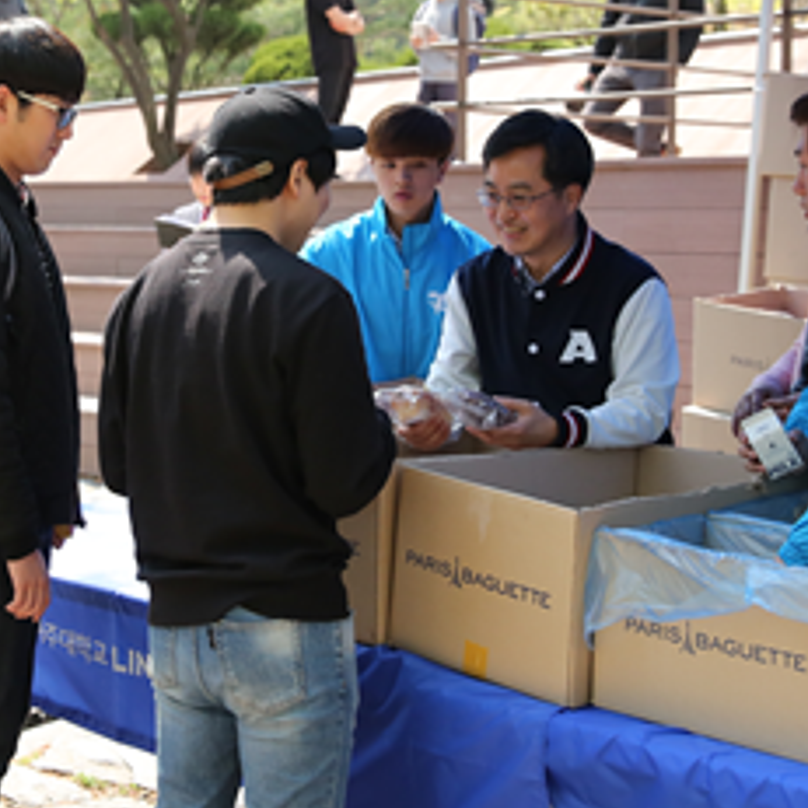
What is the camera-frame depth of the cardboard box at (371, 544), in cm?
236.9
